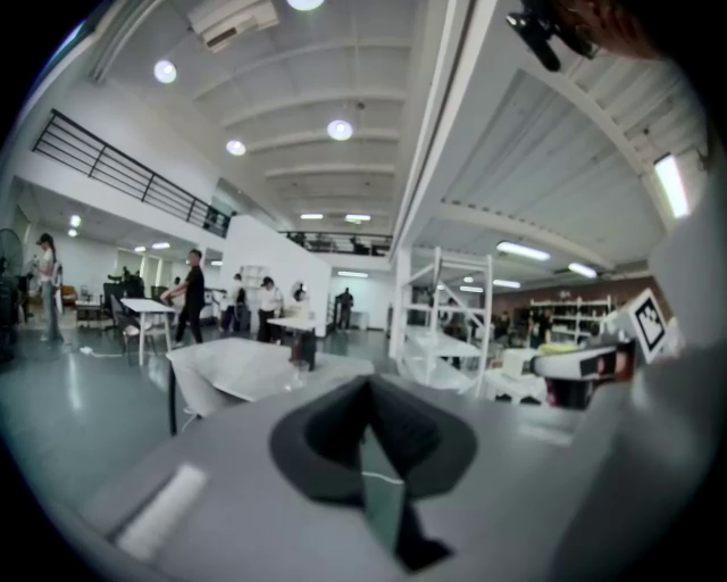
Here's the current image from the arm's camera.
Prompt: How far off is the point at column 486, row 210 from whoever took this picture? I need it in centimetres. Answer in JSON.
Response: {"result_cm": 212.8}

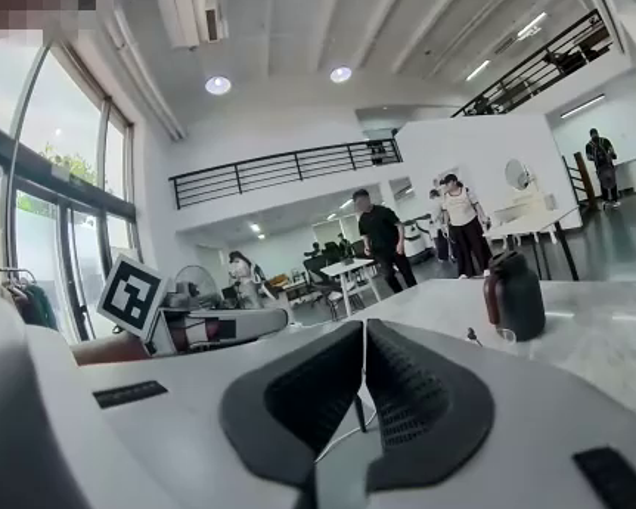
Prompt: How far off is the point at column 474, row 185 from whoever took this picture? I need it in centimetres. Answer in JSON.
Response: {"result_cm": 361.7}

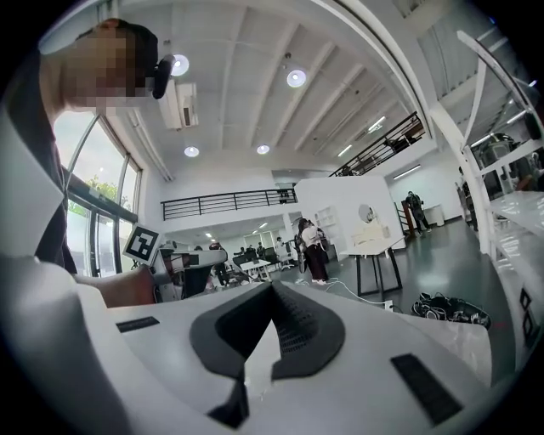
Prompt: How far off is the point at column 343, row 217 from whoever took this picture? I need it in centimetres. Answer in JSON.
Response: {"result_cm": 392.3}

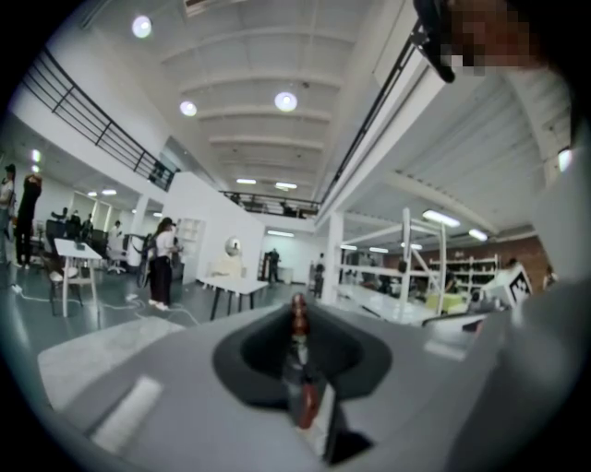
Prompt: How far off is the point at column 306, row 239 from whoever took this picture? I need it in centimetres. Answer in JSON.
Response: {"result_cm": 578.6}

